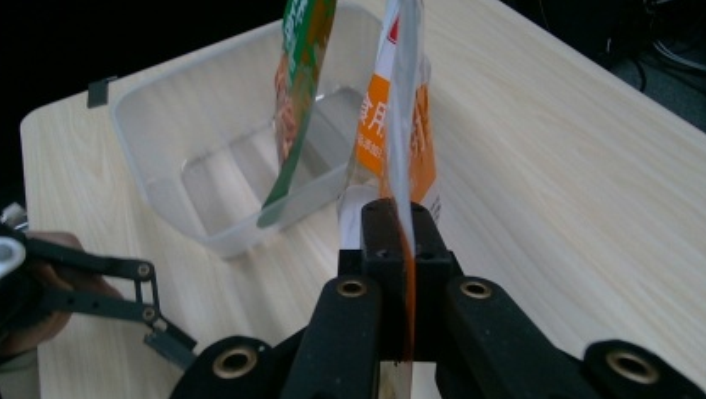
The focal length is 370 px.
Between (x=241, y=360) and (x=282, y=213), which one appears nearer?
(x=241, y=360)

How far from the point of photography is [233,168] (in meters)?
0.364

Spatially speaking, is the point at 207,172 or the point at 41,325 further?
the point at 207,172

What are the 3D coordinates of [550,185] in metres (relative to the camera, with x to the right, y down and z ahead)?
(0.179, -0.012, 0.333)

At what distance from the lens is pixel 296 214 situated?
0.316m

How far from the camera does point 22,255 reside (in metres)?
0.168

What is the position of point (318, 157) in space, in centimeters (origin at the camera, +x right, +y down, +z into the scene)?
(-3.5, -4.2, 36.8)

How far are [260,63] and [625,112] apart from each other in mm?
369

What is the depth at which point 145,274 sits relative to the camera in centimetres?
20.4

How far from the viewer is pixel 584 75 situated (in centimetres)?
41.0

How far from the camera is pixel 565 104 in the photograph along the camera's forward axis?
0.387 metres

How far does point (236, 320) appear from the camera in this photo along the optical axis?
0.284 metres

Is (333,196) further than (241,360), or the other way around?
(333,196)

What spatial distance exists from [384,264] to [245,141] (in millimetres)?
336

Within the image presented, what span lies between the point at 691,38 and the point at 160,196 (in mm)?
1931

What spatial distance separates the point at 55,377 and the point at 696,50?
203.5cm

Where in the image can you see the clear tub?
(165, 141)

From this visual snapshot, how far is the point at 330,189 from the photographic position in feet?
1.027
